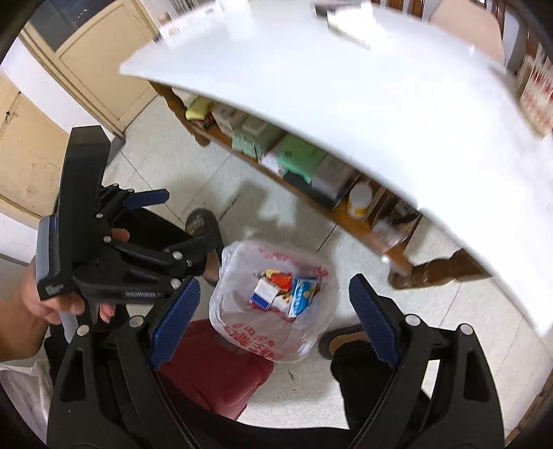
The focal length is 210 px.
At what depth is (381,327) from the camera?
0.240ft

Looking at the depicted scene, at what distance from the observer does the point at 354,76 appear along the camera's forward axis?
16.2 cm

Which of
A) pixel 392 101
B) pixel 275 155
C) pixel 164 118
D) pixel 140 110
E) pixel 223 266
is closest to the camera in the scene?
pixel 392 101

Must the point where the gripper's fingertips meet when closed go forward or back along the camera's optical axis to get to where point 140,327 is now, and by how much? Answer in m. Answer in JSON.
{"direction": "back", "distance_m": 0.066}

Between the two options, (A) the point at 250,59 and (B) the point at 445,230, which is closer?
(B) the point at 445,230

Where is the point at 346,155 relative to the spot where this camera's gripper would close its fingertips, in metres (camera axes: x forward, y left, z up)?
(0.014, -0.049, 0.085)

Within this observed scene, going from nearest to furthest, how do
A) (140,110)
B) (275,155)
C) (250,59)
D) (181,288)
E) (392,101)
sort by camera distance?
1. (181,288)
2. (392,101)
3. (250,59)
4. (275,155)
5. (140,110)

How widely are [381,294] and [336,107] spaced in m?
0.57

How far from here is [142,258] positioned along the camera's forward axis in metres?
0.13

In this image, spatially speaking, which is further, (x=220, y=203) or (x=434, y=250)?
(x=220, y=203)

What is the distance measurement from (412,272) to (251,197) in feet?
1.81

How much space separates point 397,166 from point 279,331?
46.9cm

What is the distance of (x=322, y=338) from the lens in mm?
538

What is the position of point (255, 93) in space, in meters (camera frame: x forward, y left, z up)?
(0.180, 0.021, 0.126)

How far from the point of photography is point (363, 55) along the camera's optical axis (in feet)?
0.56

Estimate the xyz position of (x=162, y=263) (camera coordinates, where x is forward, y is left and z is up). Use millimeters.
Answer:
(134, 82, -29)

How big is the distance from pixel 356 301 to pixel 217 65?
0.30 m

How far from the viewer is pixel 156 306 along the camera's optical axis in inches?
3.09

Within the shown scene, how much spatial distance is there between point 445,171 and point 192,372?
49.2 centimetres

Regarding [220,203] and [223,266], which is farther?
[220,203]

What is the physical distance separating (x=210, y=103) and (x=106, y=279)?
0.65 m

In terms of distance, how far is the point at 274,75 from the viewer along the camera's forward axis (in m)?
0.18

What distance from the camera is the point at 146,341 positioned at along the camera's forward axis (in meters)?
0.06

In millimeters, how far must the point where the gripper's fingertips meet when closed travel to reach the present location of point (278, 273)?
465

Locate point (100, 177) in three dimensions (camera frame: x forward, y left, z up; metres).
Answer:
(0.088, 0.100, 0.025)

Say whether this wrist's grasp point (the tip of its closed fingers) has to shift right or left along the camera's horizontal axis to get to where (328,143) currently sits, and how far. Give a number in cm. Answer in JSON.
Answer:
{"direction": "right", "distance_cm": 3.7}

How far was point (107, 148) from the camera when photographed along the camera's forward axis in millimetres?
85
